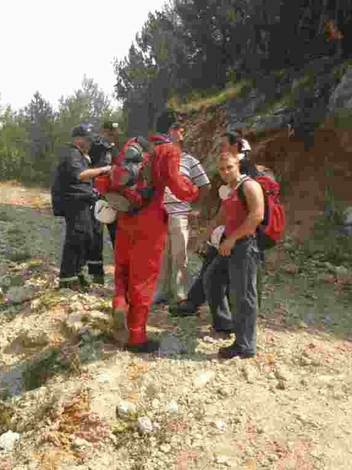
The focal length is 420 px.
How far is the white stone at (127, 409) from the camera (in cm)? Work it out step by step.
Edge pixels: (115, 410), (137, 410)
True size ≈ 14.8 cm
Apparent size = 137 - 115 = 22 px
Distance from the camera = focal length × true size / apparent size = 420 × 14.8 / 22 = 282.5 cm
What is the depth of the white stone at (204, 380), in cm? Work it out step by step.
Edge pixels: (194, 386), (212, 371)
True size ≈ 18.2 cm
Apparent size = √((212 - 194)² + (386 - 371)²) = 23 px
Distance from the camera = focal length × true size / apparent size = 420 × 18.2 / 23 = 332.3 cm
